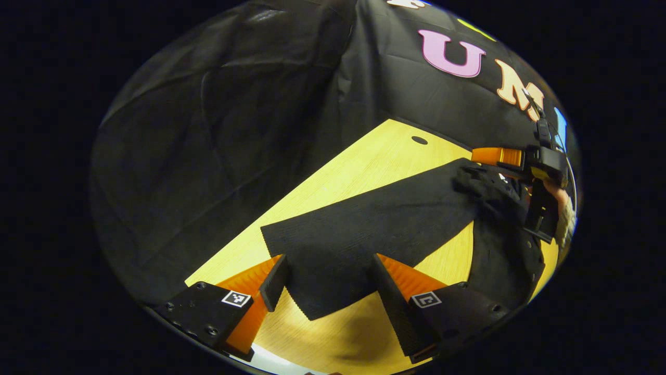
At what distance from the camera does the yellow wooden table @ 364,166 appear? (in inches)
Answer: Roughly 10.1 inches
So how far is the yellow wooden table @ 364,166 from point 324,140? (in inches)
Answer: Roughly 20.6 inches
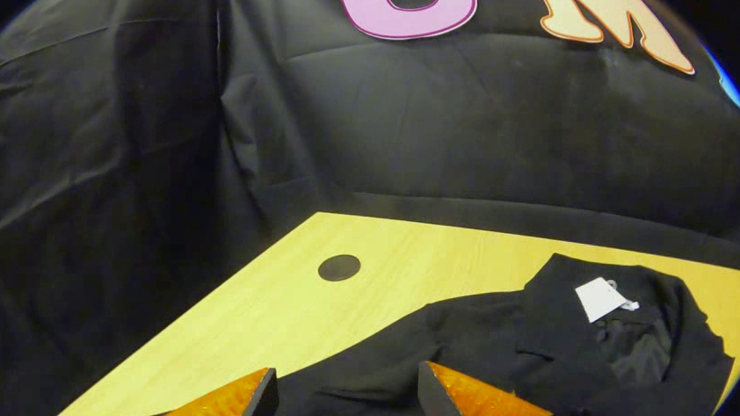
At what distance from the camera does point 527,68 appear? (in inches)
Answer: Roughly 17.3 inches
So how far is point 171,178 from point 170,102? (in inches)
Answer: Roughly 10.0 inches
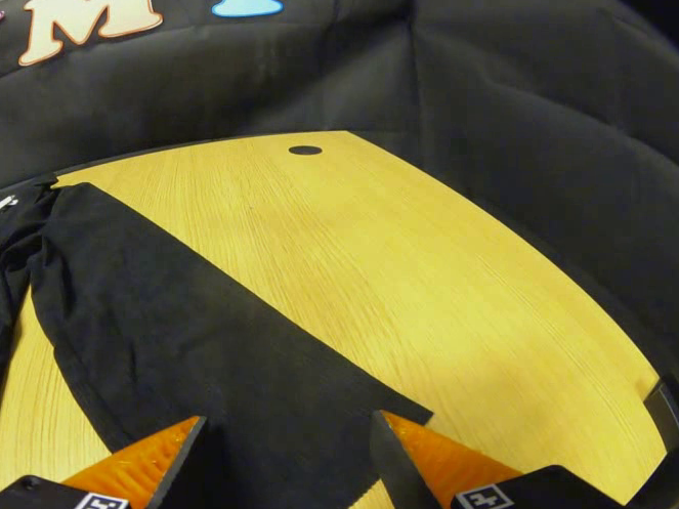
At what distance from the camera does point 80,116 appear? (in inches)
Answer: Roughly 23.5 inches
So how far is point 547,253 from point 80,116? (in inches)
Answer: Roughly 46.5 inches
